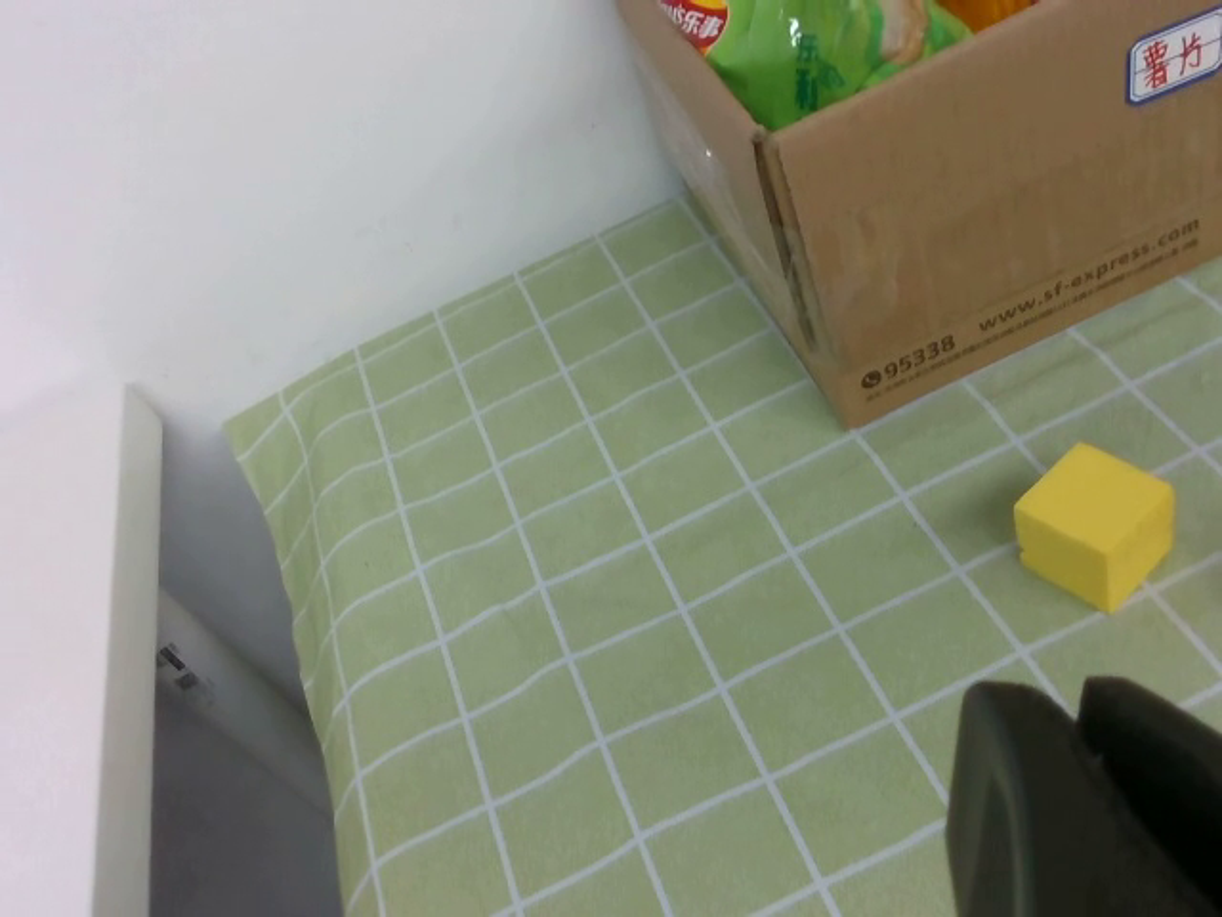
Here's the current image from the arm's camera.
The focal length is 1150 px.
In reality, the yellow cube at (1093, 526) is 2.0 in wide.
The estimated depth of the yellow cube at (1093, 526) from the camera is 15.1 in.
